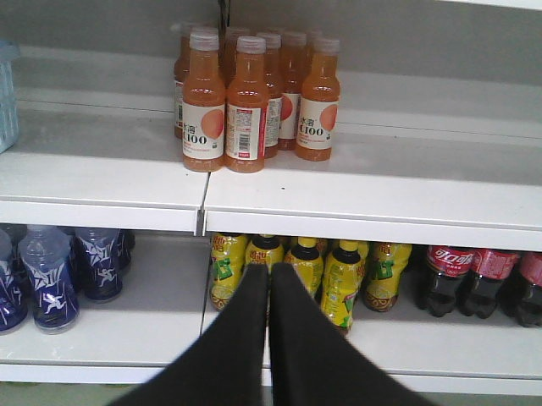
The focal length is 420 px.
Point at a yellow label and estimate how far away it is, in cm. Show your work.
Position in the image: (343, 278)
Opposite edges: (323, 287), (356, 294)
Apparent span = √((356 − 323)² + (294 − 287)²) = 34 px
Real span ≈ 5.6 cm
Distance = focal length × real span ÷ apparent span = 420 × 5.6 ÷ 34 = 69.2 cm
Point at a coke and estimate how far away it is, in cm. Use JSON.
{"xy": [492, 266], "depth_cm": 77.6}
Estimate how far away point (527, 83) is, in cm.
83.5
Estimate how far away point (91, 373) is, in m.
0.671
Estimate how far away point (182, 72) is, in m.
0.698
